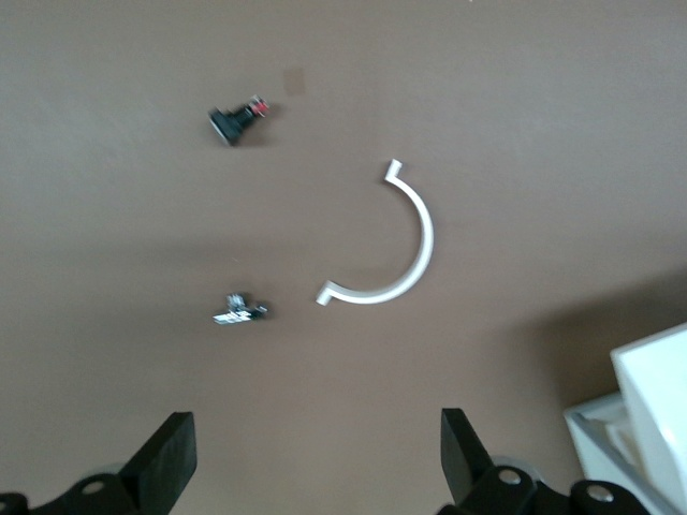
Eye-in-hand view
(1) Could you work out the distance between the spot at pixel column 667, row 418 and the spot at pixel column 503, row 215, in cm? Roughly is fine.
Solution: Around 26 cm.
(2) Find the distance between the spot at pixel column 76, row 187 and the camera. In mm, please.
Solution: I'd estimate 503 mm.
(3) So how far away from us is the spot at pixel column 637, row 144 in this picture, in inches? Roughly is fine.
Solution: 19 in from the camera.
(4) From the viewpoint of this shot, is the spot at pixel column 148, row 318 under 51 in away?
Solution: yep
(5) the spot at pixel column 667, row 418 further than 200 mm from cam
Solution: yep
